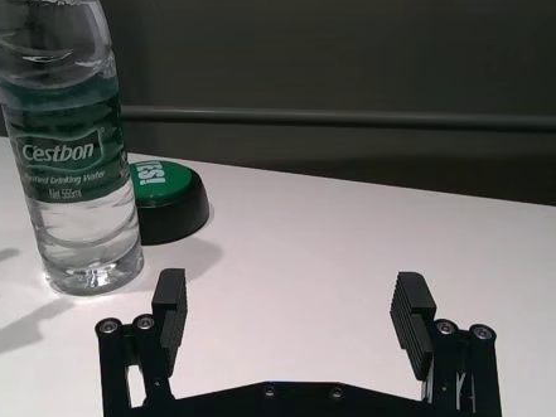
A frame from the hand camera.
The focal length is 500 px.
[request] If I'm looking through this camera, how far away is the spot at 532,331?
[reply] ~28.7 centimeters
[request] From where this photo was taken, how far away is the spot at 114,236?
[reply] ~29.4 centimeters
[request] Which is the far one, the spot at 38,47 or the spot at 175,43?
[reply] The spot at 175,43
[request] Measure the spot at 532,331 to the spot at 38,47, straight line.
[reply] ~30.2 centimeters
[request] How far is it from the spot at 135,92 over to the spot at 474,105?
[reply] ~61.1 centimeters
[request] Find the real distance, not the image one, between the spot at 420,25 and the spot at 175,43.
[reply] ~41.4 centimeters
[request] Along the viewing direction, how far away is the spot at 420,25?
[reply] ~82.2 centimeters
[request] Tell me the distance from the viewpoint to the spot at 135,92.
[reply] ~93.0 centimeters
